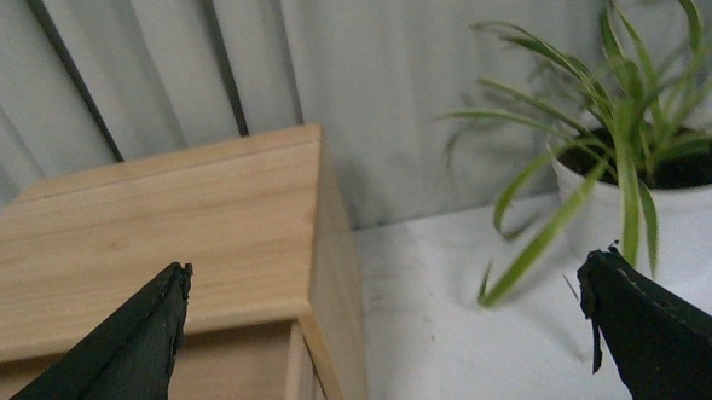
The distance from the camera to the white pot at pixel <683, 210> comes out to 0.414 metres.
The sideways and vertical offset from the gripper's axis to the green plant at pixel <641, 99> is 0.276 metres right and 0.100 metres down.
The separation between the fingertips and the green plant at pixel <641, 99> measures 0.439 metres.
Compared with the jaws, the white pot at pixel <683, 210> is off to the right.
